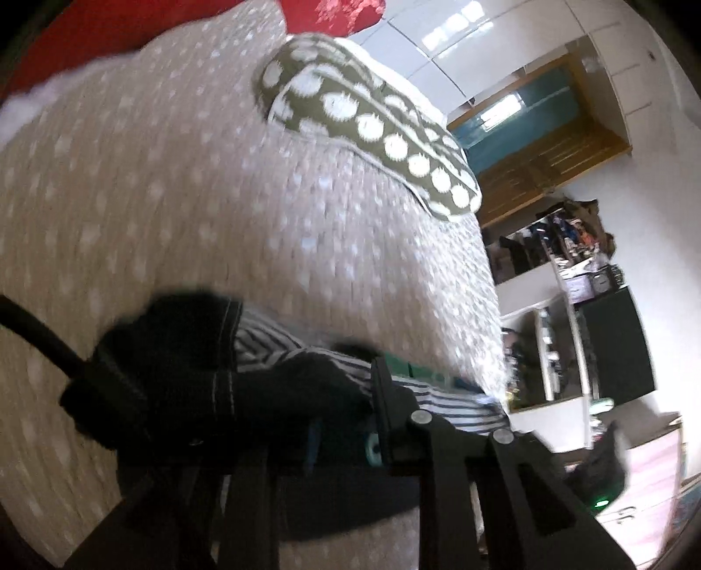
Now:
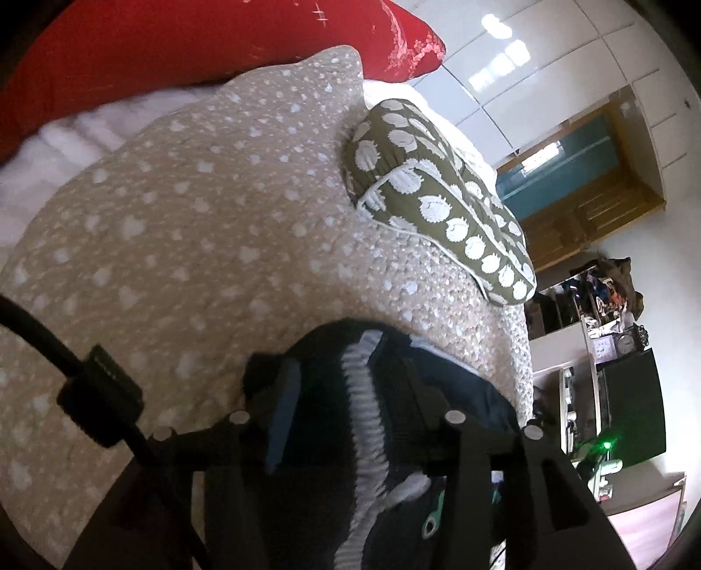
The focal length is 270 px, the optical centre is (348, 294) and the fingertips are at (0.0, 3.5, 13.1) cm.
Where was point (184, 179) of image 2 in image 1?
[107, 111]
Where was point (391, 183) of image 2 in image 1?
[293, 89]
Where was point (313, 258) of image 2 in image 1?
[216, 155]
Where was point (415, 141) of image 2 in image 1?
[317, 54]
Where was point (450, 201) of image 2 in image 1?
[355, 98]
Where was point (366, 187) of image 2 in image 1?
[273, 100]
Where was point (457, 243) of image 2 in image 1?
[374, 143]
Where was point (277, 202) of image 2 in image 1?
[187, 122]
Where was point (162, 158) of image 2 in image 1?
[91, 99]
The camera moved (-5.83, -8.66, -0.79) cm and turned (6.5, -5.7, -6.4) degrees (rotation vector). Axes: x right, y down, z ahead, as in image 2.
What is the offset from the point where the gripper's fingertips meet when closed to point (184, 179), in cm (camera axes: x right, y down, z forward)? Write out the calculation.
Match in image 1: (107, 111)
Lens distortion: too large to triangulate
Estimated depth ≈ 17.7 cm
Right of the camera ≈ -13.5 cm
Down from the camera ≈ -9.4 cm
From the fingertips = (right, down, depth) - fingertips = (-13.5, -9.4, 17.7) - (0.0, 3.5, 13.1) = (-13.5, -12.9, 4.6) cm
Between the fingers? no
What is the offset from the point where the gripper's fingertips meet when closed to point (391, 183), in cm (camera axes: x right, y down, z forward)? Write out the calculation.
Match in image 1: (293, 89)
Lens distortion: too large to triangulate
Estimated depth ≈ 27.0 cm
Right of the camera ≈ 4.6 cm
Down from the camera ≈ -12.0 cm
From the fingertips = (right, down, depth) - fingertips = (4.6, -12.0, 27.0) - (0.0, 3.5, 13.1) = (4.6, -15.5, 13.9) cm
Between the fingers? no
